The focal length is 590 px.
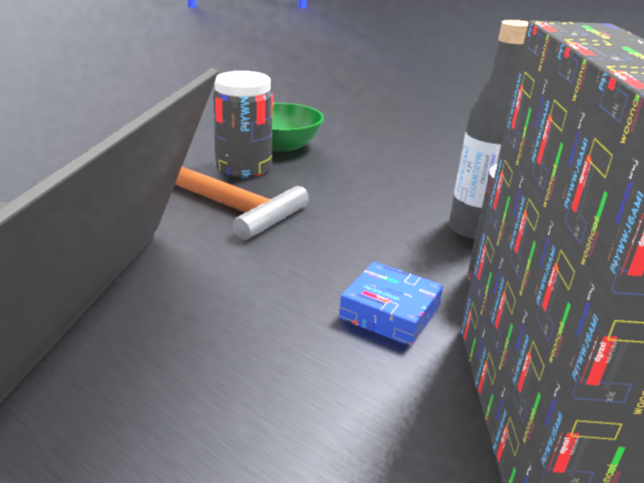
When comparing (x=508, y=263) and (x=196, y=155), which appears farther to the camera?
(x=196, y=155)

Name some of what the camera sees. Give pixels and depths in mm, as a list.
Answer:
- laptop (8,283): 333 mm
- bowl (293,120): 953 mm
- hammer (245,202): 702 mm
- jar (242,124): 764 mm

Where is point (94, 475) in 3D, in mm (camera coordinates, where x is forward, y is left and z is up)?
(385, 151, -156)

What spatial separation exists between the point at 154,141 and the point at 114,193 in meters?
0.06

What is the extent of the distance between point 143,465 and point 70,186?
0.19 meters

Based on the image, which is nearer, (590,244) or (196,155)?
(590,244)

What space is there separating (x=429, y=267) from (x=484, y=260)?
154 mm

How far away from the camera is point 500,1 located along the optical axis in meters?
2.34

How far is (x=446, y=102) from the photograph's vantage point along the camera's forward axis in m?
1.16

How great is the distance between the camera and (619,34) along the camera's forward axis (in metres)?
0.38

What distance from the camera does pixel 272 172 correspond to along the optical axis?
0.83 metres

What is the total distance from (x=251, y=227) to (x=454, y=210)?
0.779 ft

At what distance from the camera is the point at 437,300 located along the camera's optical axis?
1.831 ft

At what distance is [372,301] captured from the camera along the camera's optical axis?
0.53 metres

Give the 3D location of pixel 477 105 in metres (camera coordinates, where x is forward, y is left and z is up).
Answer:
(0.641, -0.164, 0.143)

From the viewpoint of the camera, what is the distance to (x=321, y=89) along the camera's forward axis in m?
1.20

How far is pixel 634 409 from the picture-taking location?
30.9 centimetres

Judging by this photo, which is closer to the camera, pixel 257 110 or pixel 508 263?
pixel 508 263
